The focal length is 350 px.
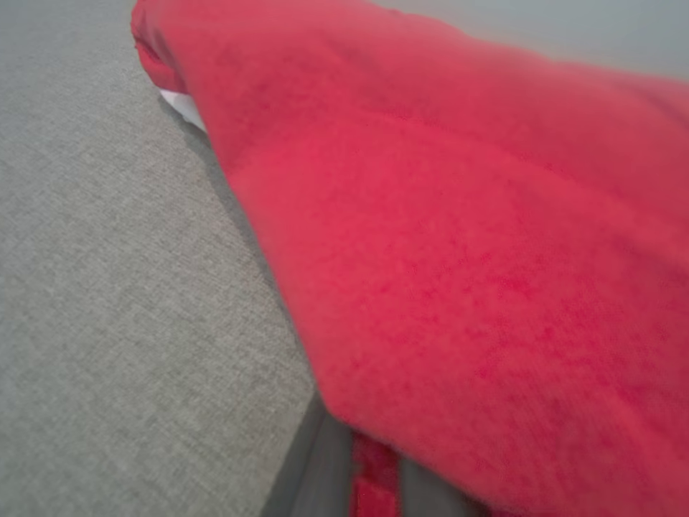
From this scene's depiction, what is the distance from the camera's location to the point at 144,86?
0.19 meters

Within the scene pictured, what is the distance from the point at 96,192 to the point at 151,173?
0.02m

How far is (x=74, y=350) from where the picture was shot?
0.10 metres

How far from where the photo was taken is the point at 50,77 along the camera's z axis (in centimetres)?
21.4

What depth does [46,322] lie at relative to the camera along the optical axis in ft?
0.36

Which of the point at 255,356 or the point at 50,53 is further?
the point at 50,53

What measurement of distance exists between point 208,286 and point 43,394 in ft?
0.17

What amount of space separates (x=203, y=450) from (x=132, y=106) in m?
0.17

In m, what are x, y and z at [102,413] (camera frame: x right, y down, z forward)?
(-0.061, 0.039, 0.089)

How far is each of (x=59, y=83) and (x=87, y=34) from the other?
78mm

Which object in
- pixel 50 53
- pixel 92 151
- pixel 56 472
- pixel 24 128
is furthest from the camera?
pixel 50 53

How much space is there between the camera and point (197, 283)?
10.8cm

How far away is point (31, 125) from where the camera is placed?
0.592 feet

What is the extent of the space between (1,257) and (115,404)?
0.08 m

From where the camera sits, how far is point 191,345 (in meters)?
0.10

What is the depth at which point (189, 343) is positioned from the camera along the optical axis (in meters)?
0.10

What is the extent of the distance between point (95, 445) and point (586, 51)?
27.4cm

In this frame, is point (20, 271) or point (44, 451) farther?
point (20, 271)

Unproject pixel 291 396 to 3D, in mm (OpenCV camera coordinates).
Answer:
(-13, 33, 84)

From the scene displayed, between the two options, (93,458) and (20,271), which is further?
(20,271)

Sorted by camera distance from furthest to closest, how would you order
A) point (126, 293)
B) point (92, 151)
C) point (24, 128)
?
1. point (24, 128)
2. point (92, 151)
3. point (126, 293)

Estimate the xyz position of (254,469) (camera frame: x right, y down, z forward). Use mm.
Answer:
(-20, 46, 75)

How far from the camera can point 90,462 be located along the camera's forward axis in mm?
83
